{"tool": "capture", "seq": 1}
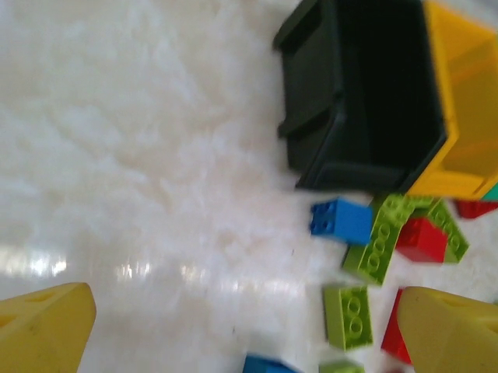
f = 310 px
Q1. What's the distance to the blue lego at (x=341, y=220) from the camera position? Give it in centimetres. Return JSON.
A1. {"estimate_cm": 25.0}

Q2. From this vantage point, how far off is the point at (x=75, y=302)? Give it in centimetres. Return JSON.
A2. {"estimate_cm": 8.5}

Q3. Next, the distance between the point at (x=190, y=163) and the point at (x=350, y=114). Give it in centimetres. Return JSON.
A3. {"estimate_cm": 18.0}

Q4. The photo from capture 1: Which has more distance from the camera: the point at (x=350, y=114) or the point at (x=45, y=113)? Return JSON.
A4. {"estimate": "point at (x=350, y=114)"}

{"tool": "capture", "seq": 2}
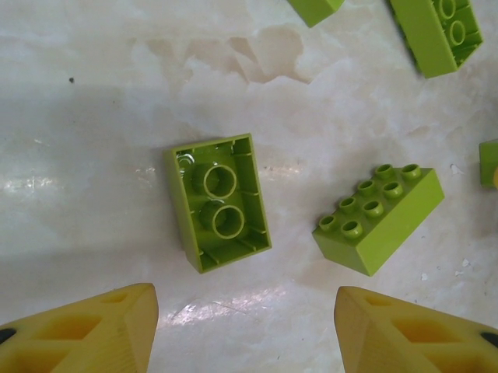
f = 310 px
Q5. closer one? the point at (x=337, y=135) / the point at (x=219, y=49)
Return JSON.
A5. {"estimate": "point at (x=219, y=49)"}

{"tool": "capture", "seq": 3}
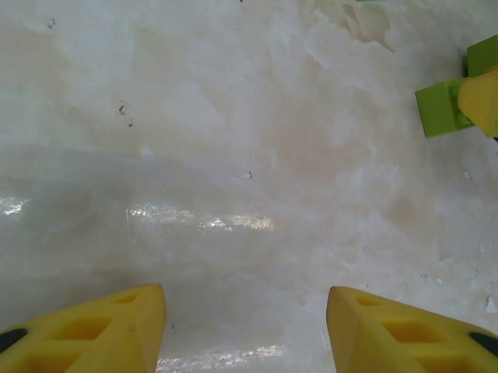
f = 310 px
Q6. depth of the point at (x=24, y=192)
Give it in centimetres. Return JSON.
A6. {"estimate_cm": 10.1}

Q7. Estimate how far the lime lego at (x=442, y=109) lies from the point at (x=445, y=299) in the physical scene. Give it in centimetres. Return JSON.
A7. {"estimate_cm": 12.2}

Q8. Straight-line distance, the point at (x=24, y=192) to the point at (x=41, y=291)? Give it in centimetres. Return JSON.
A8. {"estimate_cm": 3.4}

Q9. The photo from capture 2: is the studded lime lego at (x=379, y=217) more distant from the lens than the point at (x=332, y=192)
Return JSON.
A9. {"estimate": false}

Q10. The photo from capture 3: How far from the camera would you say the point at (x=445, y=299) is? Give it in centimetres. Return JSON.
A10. {"estimate_cm": 19.8}

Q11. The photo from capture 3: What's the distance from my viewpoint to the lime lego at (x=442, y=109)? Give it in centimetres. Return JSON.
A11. {"estimate_cm": 18.6}

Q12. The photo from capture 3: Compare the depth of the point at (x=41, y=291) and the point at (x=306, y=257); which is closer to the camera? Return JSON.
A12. {"estimate": "point at (x=41, y=291)"}

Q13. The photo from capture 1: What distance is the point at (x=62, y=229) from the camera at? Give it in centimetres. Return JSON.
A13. {"estimate_cm": 19.5}

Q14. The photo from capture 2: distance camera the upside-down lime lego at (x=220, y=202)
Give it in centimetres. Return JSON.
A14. {"estimate_cm": 12.5}

